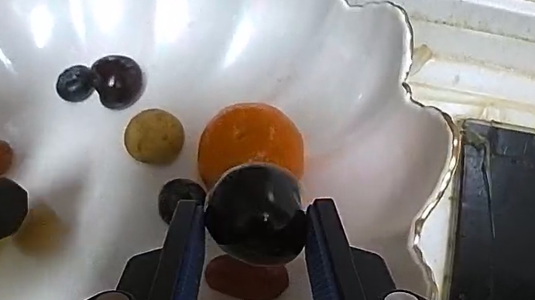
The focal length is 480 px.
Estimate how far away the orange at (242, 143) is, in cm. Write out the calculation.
True size ≈ 4.3 cm
Opposite edges: (198, 148), (301, 137)
Size in the image = √((301 - 198)² + (148 - 137)²) = 104 px
Depth = focal length × true size / size in the image = 480 × 4.3 / 104 = 19.8 cm
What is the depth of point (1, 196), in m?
0.123
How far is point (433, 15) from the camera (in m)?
0.253
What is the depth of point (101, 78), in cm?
23.3
